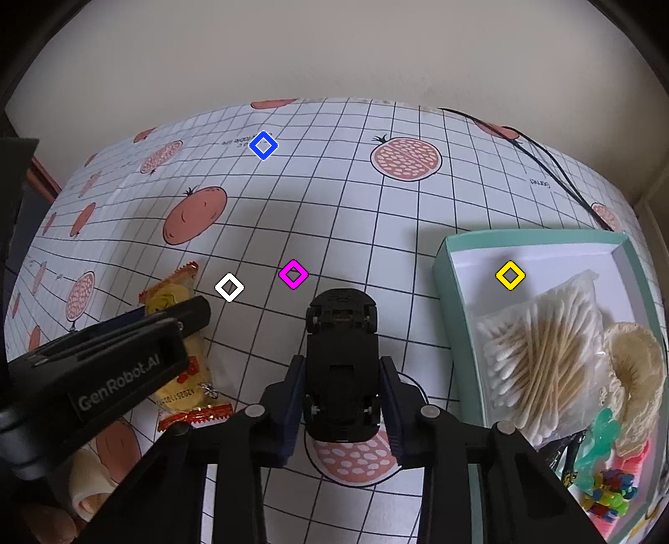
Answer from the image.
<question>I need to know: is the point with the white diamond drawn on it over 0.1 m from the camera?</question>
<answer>yes</answer>
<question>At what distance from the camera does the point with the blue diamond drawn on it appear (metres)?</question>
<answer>0.227</answer>
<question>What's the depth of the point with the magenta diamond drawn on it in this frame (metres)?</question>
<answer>0.164</answer>
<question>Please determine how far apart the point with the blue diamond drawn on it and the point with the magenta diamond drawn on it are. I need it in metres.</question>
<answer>0.163</answer>
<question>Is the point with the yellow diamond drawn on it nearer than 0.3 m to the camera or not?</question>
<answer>yes</answer>
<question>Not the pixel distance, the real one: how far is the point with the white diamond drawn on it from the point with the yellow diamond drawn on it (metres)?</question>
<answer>0.194</answer>
